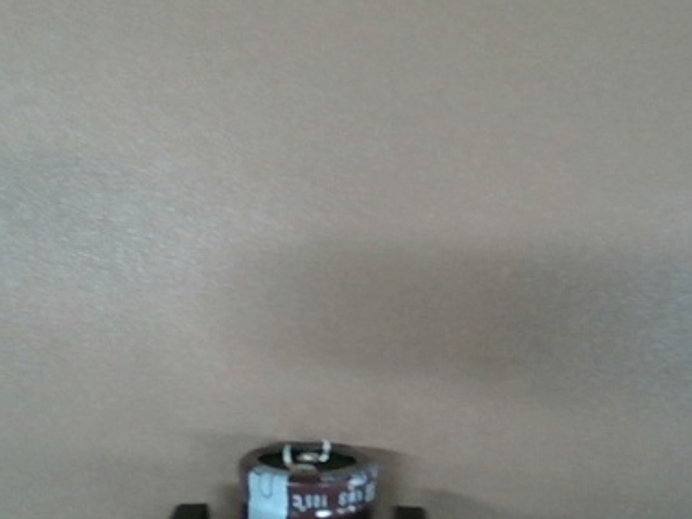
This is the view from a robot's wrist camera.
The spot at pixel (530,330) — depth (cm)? 16.7 centimeters
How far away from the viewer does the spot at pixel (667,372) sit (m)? 0.165 meters
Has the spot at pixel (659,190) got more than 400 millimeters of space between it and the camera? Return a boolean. false
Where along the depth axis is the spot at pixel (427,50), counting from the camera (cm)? 17.0 centimeters
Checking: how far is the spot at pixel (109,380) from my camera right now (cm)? 17.1 centimeters
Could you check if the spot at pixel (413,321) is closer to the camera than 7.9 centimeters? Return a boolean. false
